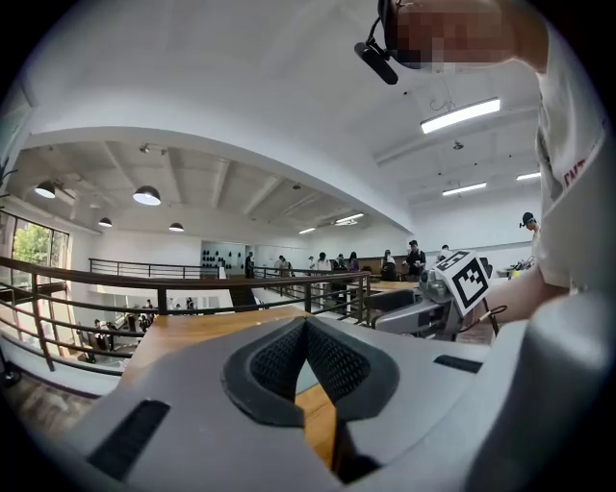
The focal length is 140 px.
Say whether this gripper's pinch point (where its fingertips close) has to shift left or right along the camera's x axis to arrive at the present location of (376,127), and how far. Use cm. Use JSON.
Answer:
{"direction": "right", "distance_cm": 130.4}

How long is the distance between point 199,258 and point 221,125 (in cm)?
580.6

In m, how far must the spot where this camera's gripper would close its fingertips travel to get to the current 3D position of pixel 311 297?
1.452

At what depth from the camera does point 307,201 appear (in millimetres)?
5038

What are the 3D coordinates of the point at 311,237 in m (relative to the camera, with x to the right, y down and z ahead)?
(0.283, -0.437, 7.063)

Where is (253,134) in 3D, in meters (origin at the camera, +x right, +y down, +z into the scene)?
(-0.505, -1.102, 1.163)

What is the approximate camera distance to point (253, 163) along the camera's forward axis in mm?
1292

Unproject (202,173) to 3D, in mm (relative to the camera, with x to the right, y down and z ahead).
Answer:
(-2960, -2118, 3410)

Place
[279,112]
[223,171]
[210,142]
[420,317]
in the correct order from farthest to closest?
[223,171] → [279,112] → [210,142] → [420,317]

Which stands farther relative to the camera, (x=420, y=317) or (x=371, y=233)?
(x=371, y=233)

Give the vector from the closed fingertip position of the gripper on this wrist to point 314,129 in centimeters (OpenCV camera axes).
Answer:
(11.5, -172.5, 161.9)

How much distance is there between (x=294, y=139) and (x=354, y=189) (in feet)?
3.769

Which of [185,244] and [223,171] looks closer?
[223,171]

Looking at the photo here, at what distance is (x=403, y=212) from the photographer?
12.128 ft

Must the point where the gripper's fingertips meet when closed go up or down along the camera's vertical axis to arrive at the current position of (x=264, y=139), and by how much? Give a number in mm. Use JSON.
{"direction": "up", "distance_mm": 1126}

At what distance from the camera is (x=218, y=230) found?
5.511 meters

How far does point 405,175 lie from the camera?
317.6 centimetres

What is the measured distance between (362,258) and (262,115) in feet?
18.295

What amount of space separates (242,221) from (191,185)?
260.2 centimetres

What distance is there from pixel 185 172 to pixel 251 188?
2.106m

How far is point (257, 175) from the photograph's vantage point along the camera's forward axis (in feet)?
12.590

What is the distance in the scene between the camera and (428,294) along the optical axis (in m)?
0.185

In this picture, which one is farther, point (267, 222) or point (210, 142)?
point (267, 222)

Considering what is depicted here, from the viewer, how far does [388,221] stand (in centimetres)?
311.6

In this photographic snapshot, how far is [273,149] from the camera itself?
128.5 centimetres

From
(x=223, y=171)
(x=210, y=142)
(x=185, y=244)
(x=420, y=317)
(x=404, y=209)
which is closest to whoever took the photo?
(x=420, y=317)

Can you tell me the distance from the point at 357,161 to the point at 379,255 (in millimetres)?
3901
